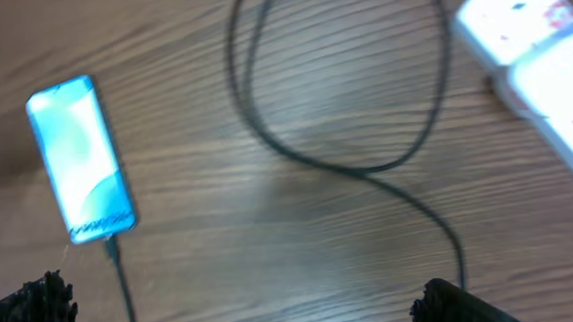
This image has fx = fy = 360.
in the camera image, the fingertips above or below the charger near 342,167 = below
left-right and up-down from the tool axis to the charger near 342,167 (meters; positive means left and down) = -0.08, 0.06
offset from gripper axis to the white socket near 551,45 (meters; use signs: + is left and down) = -0.21, -0.05
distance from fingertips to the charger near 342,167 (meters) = 0.25
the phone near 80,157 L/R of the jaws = left
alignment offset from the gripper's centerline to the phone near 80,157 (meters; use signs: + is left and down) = 0.17, 0.07
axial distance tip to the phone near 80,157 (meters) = 0.25
